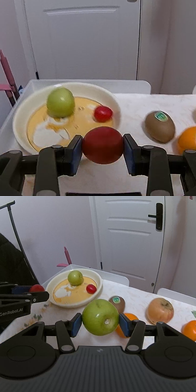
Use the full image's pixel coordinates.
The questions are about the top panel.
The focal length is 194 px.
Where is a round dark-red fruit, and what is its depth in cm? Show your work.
Location: (102, 145)
Endpoints: (102, 126), (102, 164)
Apparent span = 164 - 126 = 38 px
Actual span ≈ 2.8 cm
Distance = focal length × actual span / apparent span = 194 × 2.8 / 38 = 14.3 cm
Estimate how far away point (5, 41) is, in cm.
105.1
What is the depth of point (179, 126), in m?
0.353
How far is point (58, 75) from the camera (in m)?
1.447
